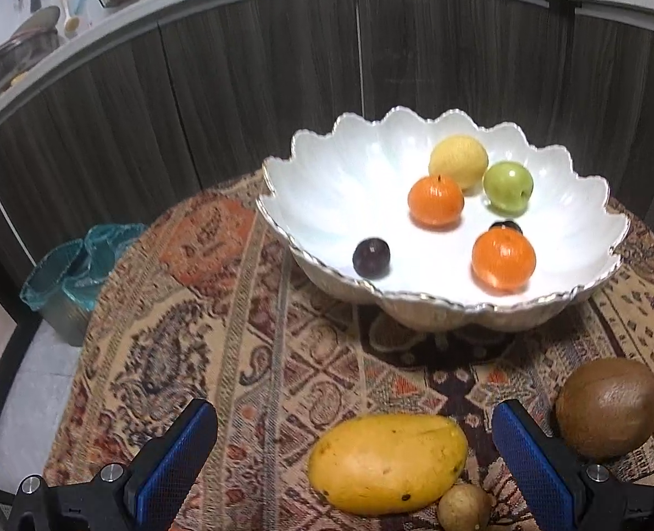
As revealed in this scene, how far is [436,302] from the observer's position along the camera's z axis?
136 mm

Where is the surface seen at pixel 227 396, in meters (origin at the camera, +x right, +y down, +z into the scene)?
(-0.060, 0.075, 0.183)

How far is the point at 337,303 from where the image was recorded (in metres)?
0.232

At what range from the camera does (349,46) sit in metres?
0.562

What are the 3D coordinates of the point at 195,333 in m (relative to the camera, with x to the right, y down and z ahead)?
(-0.093, 0.045, 0.221)

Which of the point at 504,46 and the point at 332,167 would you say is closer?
the point at 332,167

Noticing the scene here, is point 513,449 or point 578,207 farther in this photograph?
point 578,207

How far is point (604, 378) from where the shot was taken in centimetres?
11.9

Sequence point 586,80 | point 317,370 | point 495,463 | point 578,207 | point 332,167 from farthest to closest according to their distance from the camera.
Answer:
1. point 586,80
2. point 332,167
3. point 578,207
4. point 317,370
5. point 495,463

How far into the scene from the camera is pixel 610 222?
18.4 centimetres

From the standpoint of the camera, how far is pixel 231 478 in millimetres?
144

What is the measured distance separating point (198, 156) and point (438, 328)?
0.727 metres

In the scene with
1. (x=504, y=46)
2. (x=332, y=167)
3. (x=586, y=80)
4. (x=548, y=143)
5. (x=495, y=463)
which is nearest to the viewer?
(x=495, y=463)

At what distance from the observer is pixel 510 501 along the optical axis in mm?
117

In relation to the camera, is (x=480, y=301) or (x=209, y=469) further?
(x=480, y=301)

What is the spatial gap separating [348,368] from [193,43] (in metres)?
0.696

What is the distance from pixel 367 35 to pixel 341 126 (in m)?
0.380

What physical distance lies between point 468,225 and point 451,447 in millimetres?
201

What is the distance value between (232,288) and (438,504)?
7.97 inches

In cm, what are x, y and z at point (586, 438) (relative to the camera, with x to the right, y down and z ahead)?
(12.4, 8.0, 11.0)

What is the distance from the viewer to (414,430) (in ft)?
0.408

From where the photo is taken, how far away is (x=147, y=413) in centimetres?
17.5

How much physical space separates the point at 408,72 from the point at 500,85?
201mm
